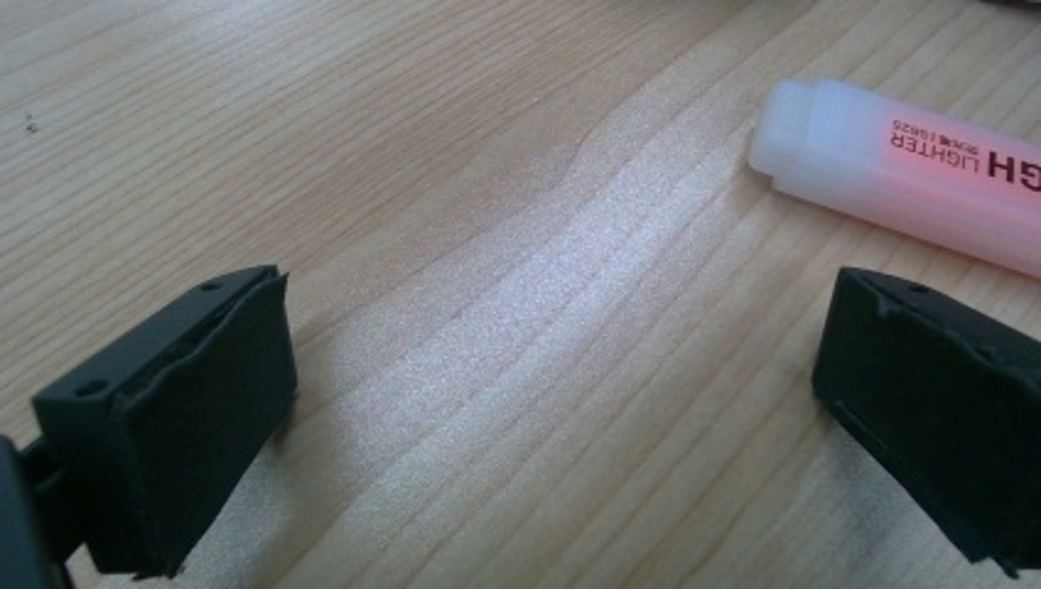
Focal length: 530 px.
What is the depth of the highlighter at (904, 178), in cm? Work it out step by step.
True span ≈ 2.4 cm
Endpoints: (889, 227), (927, 110)
Span in pixels = sqrt((927 - 889)^2 + (227 - 110)^2) = 123 px
Distance = focal length * true span / span in pixels = 530 * 2.4 / 123 = 10.3 cm
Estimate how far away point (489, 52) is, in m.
0.127
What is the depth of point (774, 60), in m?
0.127
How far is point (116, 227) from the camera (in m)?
0.107
